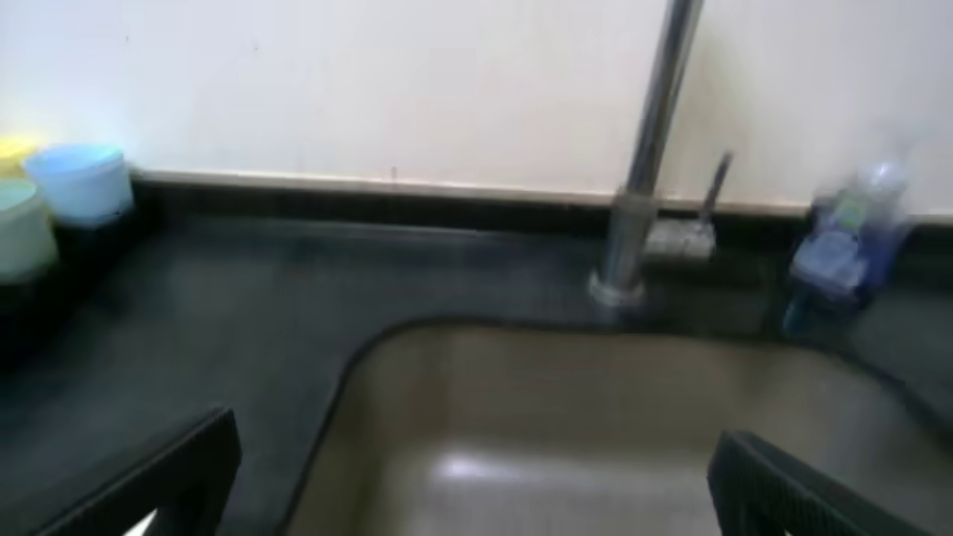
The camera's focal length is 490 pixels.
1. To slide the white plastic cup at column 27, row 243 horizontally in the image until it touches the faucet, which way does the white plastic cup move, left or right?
right
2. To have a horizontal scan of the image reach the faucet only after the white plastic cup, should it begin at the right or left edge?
left
